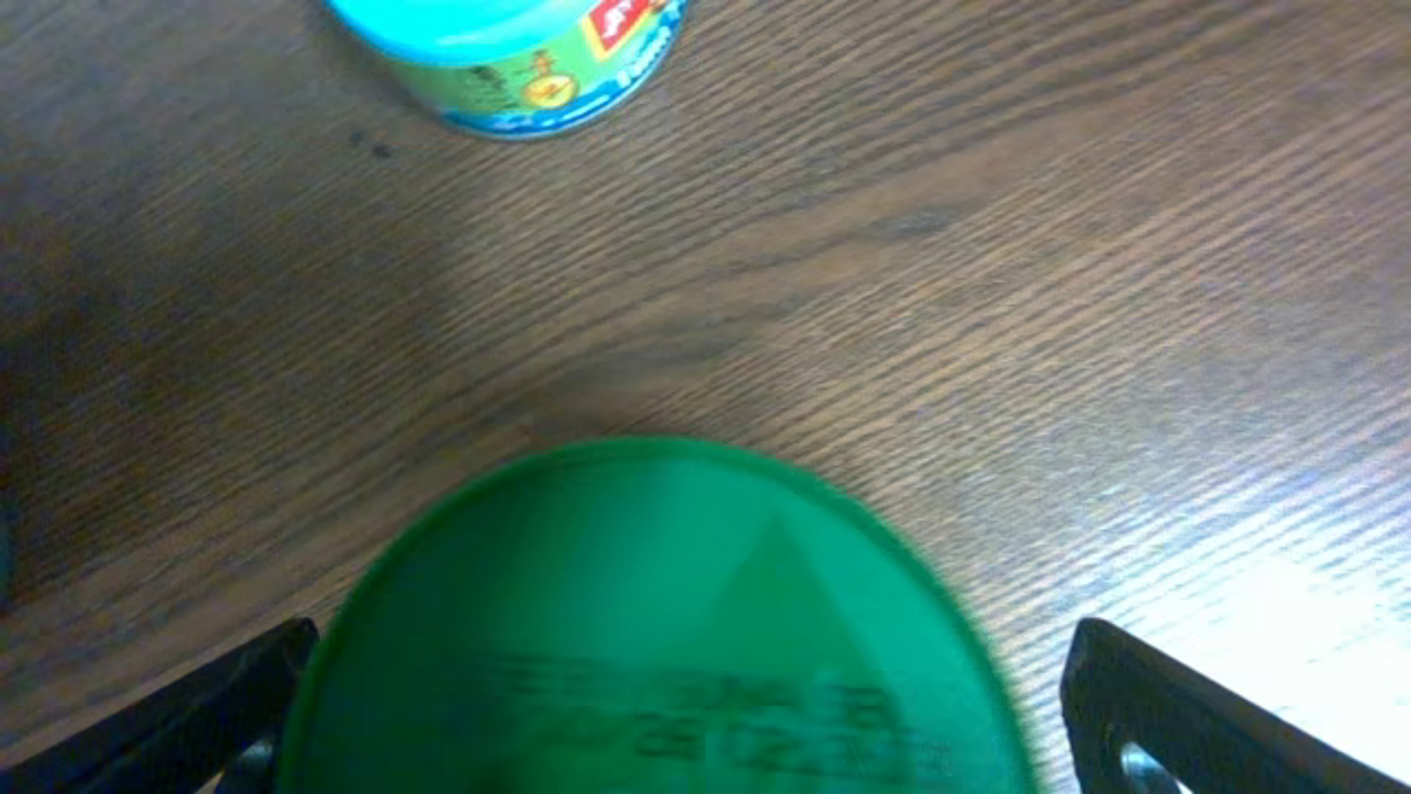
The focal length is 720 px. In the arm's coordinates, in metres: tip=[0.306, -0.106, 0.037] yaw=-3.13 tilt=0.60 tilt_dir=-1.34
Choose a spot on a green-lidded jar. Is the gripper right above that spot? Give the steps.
Green-lidded jar: at (649, 620)
Spot straight below the gripper: (697, 657)
Error right in the image ~ 0.001 m
Error up in the image ~ 0.010 m
Image right, in the arm's axes = (cos(yaw), sin(yaw)) = (cos(-3.13), sin(-3.13)) = (-1.000, -0.012)
Image up, in the arm's axes = (-sin(yaw), cos(yaw)) = (0.012, -1.000)
Move = error right * image right + error up * image up = 0.001 * (-1.000, -0.012) + 0.010 * (0.012, -1.000) = (-0.001, -0.010) m
New position = tip + move = (0.306, -0.106) + (-0.001, -0.010) = (0.305, -0.116) m
Distance to move = sqrt((-0.001)**2 + (-0.010)**2) = 0.010 m
Lined up (within 0.02 m)? 0.010 < 0.02, so yes
